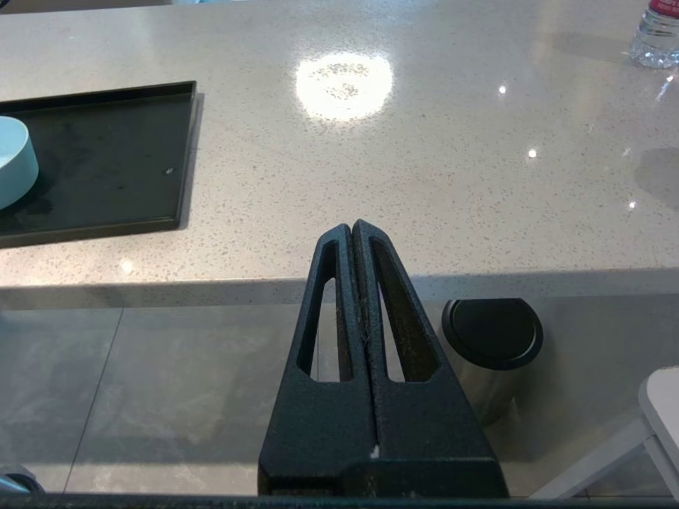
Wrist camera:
| range to the surface at (22,449) | 107.3 centimeters |
| true distance the dark-lidded cylinder at pixel (491,331) to the surface at (158,30) | 83.0 centimeters |
| the dark-lidded cylinder at pixel (491,331) depth estimate | 95.5 centimeters |
